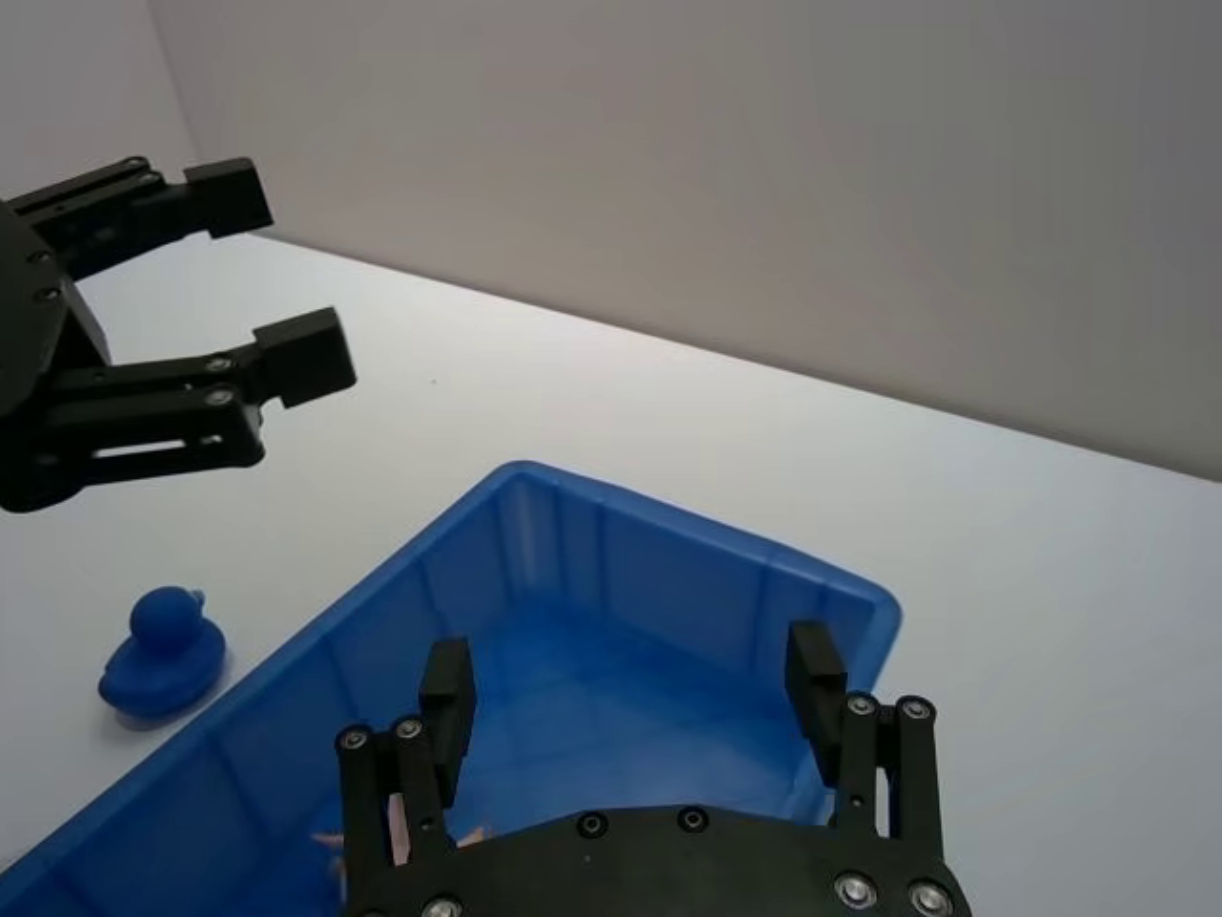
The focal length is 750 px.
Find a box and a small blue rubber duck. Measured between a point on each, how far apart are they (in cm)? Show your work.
Box: pixel (709, 537), depth ~ 29.8 cm
Small blue rubber duck: pixel (159, 661), depth ~ 31.5 cm
Difference in the image plane ~ 23.6 cm
Depth difference = 31.5 - 29.8 = 1.7 cm
Straight-line distance = sqrt(difference in the image plane**2 + depth difference**2) = sqrt(23.6**2 + 1.7**2) = 23.7 cm
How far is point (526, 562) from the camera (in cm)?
36.1
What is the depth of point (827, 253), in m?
0.49
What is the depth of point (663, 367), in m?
0.55
